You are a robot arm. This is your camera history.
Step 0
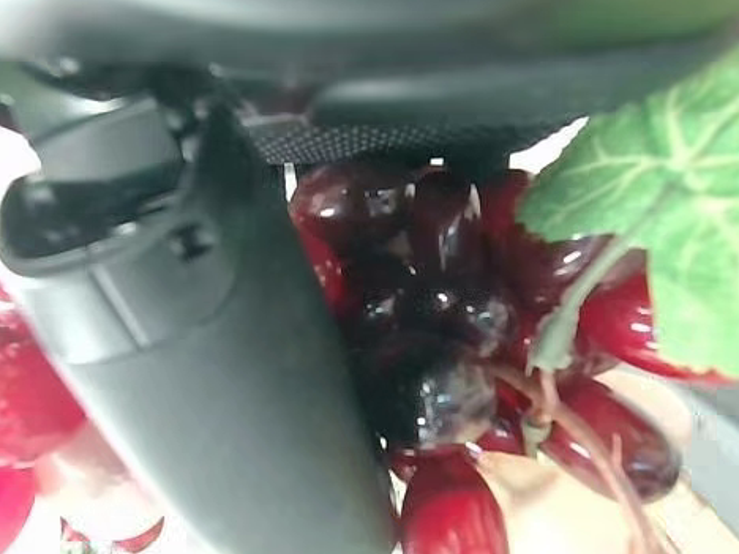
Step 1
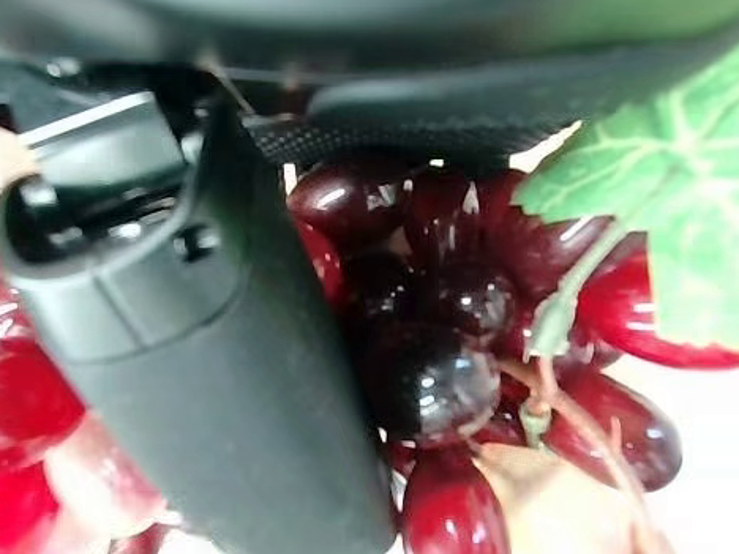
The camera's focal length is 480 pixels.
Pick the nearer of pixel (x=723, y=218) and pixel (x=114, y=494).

Pixel (x=723, y=218) is nearer.

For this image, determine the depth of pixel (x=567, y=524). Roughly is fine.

It's about 10 centimetres away.

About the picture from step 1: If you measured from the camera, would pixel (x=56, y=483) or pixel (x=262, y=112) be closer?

Pretty sure it's pixel (x=262, y=112).

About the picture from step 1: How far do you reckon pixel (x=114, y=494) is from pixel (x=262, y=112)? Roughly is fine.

Around 8 centimetres, point to point.

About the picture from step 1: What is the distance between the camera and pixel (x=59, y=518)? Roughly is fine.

It's 9 centimetres away.

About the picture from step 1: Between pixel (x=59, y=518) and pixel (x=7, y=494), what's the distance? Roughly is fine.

About 1 centimetre.

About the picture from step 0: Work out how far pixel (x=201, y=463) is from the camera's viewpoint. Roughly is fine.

Its depth is about 6 centimetres.

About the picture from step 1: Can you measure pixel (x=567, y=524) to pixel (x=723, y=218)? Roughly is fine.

Roughly 7 centimetres in a straight line.

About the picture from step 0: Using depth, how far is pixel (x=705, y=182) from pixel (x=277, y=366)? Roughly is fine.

The distance is about 6 centimetres.

